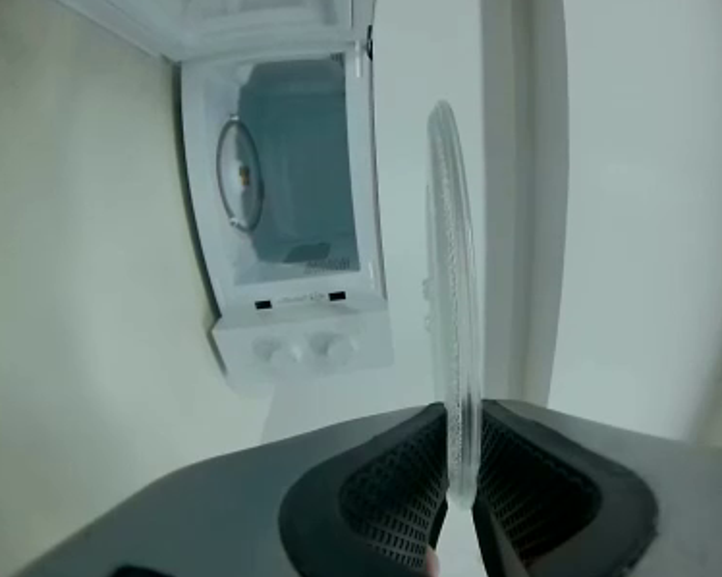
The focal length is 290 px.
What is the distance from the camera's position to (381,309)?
15.48 inches

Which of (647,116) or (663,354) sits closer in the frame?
(647,116)

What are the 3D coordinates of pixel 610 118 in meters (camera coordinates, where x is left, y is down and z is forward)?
(-0.605, -0.440, 0.478)

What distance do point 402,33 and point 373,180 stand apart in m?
0.527

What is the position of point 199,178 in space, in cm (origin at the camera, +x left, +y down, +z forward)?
(21.5, -13.4, 36.6)

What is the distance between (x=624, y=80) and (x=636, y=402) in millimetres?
1201

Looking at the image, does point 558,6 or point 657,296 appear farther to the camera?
point 657,296

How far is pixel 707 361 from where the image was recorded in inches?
30.60

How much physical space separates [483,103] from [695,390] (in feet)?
5.823

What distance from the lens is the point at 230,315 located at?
0.421 meters

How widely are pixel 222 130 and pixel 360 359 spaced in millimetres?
380

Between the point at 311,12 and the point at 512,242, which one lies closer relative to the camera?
the point at 311,12

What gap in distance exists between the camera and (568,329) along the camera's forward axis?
66.2 centimetres

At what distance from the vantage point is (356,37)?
27.0cm

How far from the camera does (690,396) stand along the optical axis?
0.843 metres

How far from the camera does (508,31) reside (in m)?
0.547

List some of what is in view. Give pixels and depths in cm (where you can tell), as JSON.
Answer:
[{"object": "plate", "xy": [450, 251]}, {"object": "microwave", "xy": [286, 222], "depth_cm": 61.6}]

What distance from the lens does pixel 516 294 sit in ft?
2.534
